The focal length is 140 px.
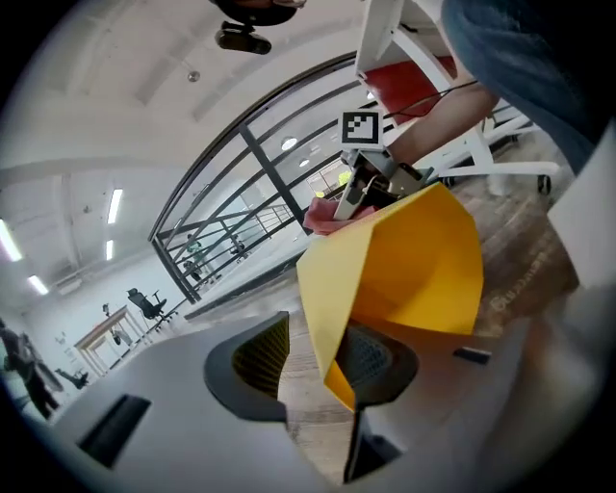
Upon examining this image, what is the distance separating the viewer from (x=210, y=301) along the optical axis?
1053 millimetres

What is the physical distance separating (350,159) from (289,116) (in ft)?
2.636

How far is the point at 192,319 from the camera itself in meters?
1.187

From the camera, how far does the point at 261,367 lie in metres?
0.063

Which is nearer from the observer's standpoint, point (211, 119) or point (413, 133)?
point (413, 133)

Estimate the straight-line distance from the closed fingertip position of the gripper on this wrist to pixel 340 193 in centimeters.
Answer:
81.1

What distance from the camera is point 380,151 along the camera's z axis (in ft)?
0.557

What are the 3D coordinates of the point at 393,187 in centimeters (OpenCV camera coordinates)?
(13.2, -8.6, 20.0)

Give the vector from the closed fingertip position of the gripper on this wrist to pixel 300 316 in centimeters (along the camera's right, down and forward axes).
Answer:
(-3.0, 16.8, 29.6)

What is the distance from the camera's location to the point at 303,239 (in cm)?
94.3

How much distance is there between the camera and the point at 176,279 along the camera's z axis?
1.221 m

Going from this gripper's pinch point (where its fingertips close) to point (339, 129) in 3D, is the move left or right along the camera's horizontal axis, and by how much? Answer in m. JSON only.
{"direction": "right", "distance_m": 0.037}

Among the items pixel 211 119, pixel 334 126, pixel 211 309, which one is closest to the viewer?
pixel 334 126

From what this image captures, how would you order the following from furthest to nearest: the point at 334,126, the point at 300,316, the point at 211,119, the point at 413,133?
1. the point at 211,119
2. the point at 334,126
3. the point at 300,316
4. the point at 413,133

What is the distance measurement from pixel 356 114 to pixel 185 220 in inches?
55.64

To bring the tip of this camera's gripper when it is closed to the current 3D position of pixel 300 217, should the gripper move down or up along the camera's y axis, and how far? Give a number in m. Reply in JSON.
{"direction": "up", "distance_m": 0.209}

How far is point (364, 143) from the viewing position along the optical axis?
6.74 inches

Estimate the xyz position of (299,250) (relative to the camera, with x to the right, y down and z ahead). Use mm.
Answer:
(-47, 48, 817)

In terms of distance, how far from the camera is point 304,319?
1.261ft

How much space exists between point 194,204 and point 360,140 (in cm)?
126.4

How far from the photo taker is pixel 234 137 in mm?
788

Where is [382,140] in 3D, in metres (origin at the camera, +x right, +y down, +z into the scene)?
(0.101, -0.139, 0.160)

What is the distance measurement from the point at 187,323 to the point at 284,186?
168.8cm

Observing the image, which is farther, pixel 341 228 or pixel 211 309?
pixel 211 309

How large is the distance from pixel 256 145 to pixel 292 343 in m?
1.004
